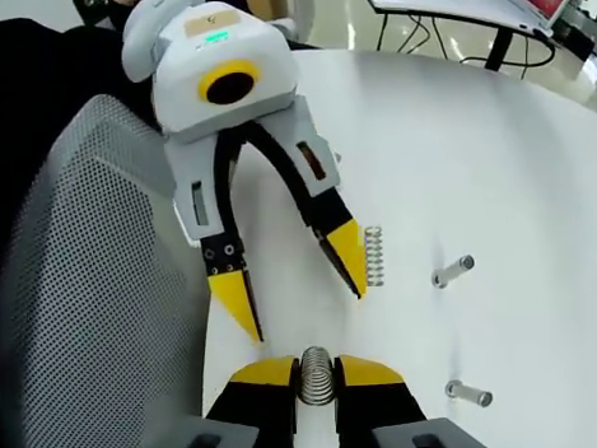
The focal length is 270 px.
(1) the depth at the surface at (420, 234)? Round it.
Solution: 24 cm
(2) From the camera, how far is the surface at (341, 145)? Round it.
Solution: 29 cm
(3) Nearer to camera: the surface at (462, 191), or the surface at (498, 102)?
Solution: The surface at (462, 191)
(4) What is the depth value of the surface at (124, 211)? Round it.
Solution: 20 cm
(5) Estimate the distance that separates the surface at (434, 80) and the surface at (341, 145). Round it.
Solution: 21 cm
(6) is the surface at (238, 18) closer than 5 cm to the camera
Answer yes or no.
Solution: No
